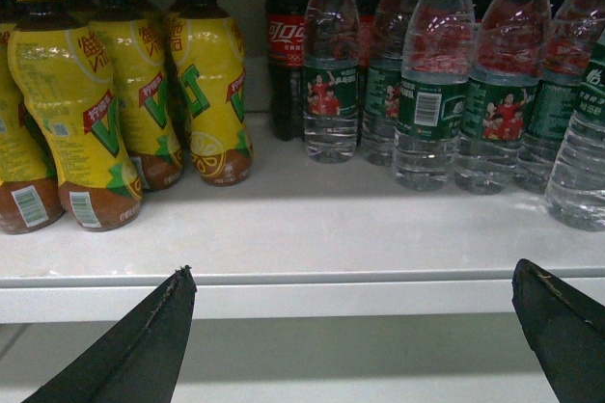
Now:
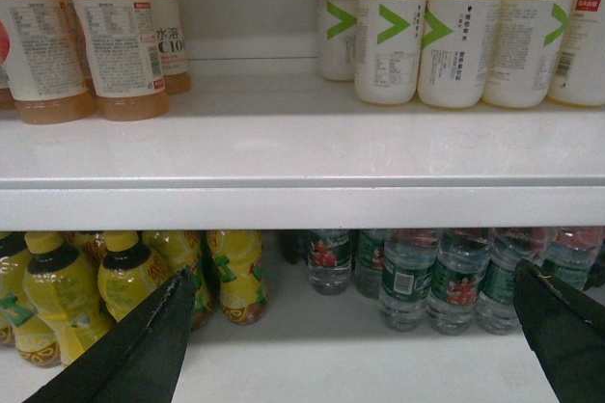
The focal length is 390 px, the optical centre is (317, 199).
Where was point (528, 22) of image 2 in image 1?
out of view
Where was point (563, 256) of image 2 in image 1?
out of view
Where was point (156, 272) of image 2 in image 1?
[92, 48]
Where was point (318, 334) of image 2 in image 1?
[317, 193]
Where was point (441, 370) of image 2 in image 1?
[478, 223]
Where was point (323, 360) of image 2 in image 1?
[323, 215]
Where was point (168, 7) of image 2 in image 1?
out of view
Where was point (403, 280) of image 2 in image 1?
[427, 103]
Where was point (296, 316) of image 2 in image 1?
[289, 180]
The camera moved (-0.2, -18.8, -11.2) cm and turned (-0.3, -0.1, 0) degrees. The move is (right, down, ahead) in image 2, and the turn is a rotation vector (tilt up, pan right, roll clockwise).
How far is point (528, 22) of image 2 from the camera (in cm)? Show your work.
In image 1: out of view, so can't triangulate
Depth by eye ~ 34.1 cm
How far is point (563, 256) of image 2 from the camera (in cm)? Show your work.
In image 1: out of view, so can't triangulate
Depth by eye ~ 45.2 cm
